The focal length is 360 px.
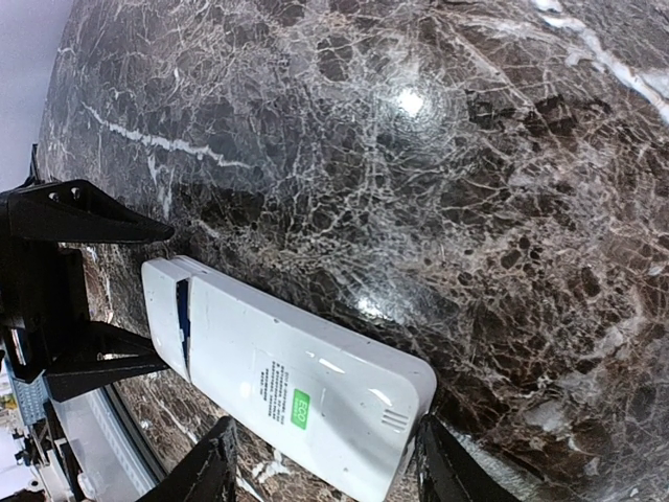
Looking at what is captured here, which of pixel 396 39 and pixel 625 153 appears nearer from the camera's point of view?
pixel 625 153

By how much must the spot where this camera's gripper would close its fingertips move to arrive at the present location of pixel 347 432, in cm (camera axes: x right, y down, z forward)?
(0.7, 0.3, 0.6)

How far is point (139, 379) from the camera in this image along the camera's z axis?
0.23 m

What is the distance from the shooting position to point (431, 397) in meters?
0.09

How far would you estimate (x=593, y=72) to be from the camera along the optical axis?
0.07 meters

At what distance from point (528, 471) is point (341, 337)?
0.07m

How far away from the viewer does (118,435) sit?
11.05 inches

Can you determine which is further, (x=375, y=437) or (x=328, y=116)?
(x=328, y=116)

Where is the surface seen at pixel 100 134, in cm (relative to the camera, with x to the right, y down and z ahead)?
(-18.4, -9.6, 24.4)

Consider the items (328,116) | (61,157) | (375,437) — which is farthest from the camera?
(61,157)

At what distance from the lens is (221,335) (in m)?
0.13

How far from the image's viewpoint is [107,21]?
24.7cm

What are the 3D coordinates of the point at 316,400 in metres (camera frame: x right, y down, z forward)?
(-0.003, 0.046, 0.106)

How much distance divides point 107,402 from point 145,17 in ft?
1.15

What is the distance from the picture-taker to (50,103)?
1.283 ft

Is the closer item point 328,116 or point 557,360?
point 557,360

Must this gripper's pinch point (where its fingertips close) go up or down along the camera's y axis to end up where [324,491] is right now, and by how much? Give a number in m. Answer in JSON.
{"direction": "down", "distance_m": 0.053}

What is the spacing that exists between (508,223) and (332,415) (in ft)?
0.25

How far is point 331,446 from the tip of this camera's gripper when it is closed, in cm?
1.5

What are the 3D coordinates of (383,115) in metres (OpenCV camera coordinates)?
(0.018, -0.042, 0.104)

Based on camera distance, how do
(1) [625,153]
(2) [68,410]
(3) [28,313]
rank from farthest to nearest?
(2) [68,410], (3) [28,313], (1) [625,153]

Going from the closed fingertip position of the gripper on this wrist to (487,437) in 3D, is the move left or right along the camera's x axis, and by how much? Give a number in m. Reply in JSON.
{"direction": "right", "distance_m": 0.049}

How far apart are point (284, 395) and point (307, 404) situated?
10 millimetres

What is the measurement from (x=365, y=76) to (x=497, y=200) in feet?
0.19

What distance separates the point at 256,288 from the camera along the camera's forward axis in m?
0.14

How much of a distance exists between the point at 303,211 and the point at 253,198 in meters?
0.03

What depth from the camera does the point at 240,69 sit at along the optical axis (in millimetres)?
139
